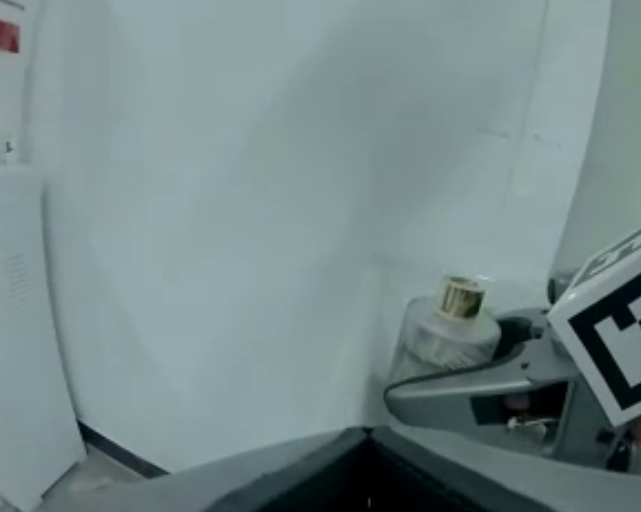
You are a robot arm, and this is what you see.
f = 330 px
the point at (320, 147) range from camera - 47.6 centimeters.
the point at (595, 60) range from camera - 33.6 centimeters.
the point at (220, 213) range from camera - 54.8 centimeters.
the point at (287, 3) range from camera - 44.4 centimeters.
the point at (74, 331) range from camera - 75.5 centimeters.
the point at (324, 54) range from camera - 44.5 centimeters.
